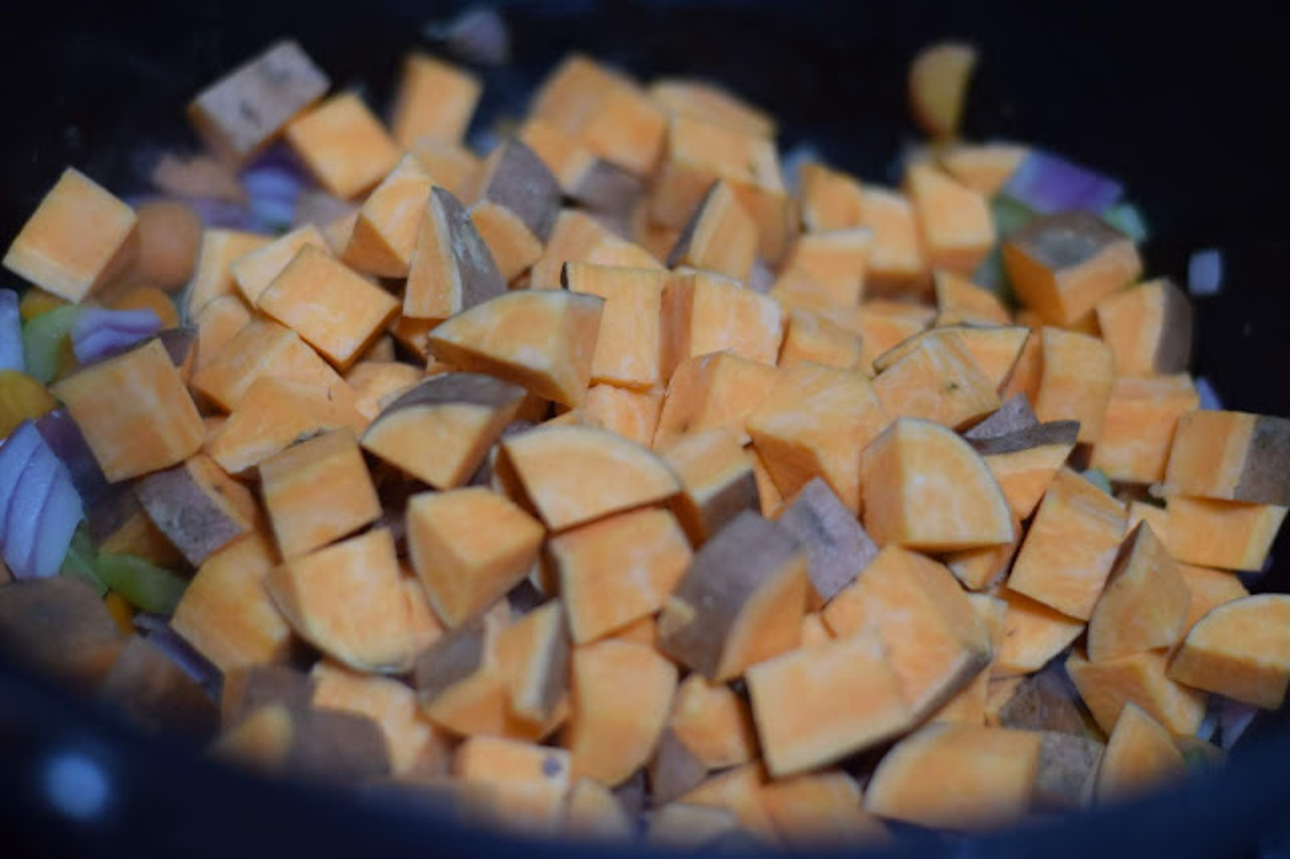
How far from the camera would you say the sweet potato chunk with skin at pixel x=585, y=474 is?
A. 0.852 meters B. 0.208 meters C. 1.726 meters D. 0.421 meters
B.
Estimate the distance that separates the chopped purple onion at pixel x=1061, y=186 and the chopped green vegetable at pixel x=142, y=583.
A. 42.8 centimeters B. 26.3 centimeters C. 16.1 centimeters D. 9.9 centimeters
C.
